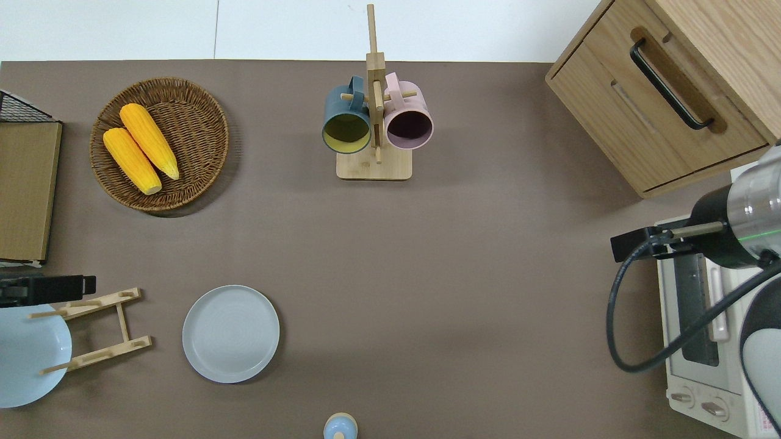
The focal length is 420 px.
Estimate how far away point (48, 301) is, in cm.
42.1
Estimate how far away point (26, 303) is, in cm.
40.0
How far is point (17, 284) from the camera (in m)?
0.393
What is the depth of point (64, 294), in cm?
43.9
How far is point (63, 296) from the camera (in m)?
0.438
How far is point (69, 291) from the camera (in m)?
0.467
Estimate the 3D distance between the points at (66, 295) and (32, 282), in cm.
4.0
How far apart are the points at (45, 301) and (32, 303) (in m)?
0.013
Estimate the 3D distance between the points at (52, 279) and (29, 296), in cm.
2.5
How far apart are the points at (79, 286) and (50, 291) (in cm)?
4.2
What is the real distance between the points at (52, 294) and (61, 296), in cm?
0.9
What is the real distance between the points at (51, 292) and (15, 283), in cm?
4.9
